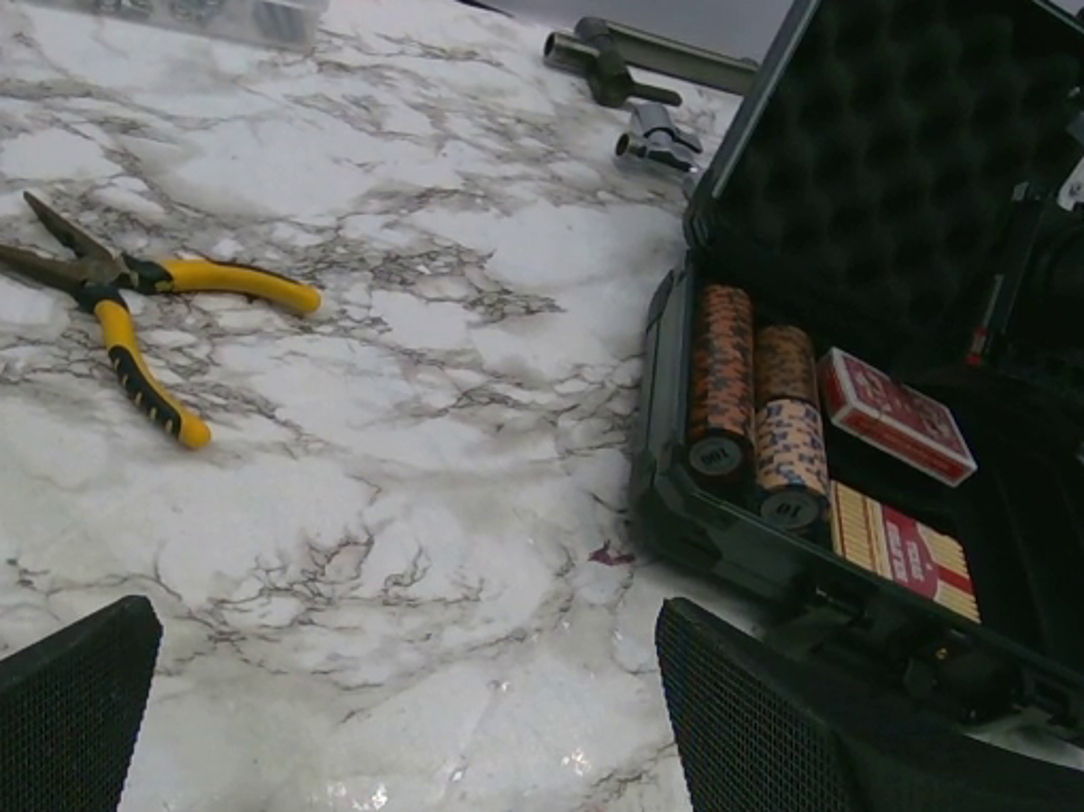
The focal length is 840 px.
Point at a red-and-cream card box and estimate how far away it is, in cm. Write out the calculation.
Pixel: (872, 407)
Edges: (821, 379), (972, 457)
Size in the image = √((972 - 821)² + (457 - 379)²) = 170 px
Physical size ≈ 9.7 cm
Distance = focal length · physical size / size in the image = 840 · 9.7 / 170 = 47.9 cm
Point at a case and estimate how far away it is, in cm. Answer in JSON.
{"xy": [857, 203], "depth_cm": 52.7}
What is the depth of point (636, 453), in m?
0.426
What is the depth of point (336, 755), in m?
0.326
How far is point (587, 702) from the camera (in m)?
0.378
